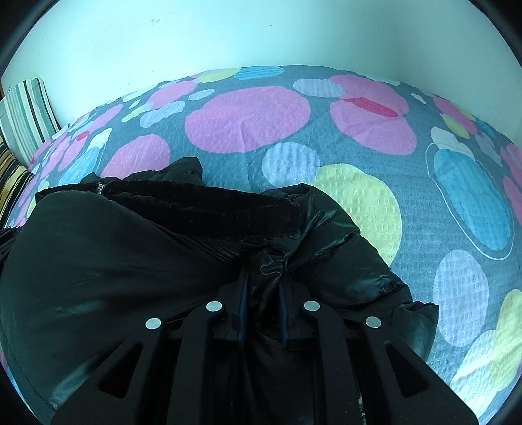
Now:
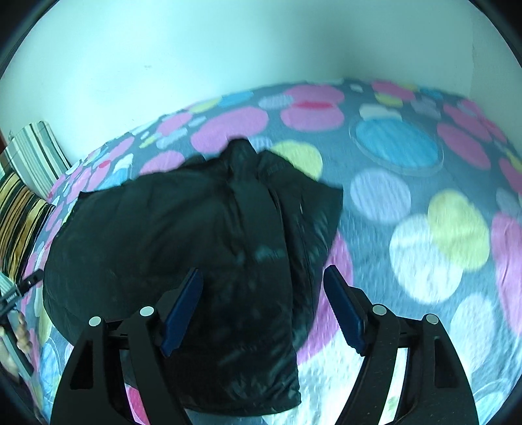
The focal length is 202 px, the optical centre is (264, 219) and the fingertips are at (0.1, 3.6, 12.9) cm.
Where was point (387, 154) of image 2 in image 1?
[473, 221]
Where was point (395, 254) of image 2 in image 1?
[455, 389]
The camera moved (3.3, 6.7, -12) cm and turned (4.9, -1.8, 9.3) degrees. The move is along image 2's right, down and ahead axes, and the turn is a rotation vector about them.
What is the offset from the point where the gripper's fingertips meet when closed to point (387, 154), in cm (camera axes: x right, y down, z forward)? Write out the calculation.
Same point in image 1: (473, 221)
Lens distortion: too large to triangulate
Depth by eye ≈ 22.8 cm
Right of the camera ≈ 16.9 cm
Down from the camera ≈ -8.9 cm
From the fingertips = (right, down, depth) − fingertips = (16.9, -8.9, 22.8) − (0.1, 3.6, 12.9) = (16.8, -12.5, 9.9) cm
Between the fingers? no
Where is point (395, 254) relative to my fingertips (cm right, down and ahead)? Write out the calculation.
Same point in image 1: (455, 389)
Lens distortion: too large to triangulate
Depth by eye ≈ 15.2 cm
Right of the camera ≈ 11.8 cm
Down from the camera ≈ 3.2 cm
From the fingertips = (right, down, depth) − fingertips = (11.8, 3.2, 15.2) − (0.1, 3.6, 12.9) = (11.7, -0.4, 2.3) cm
Between the fingers? no
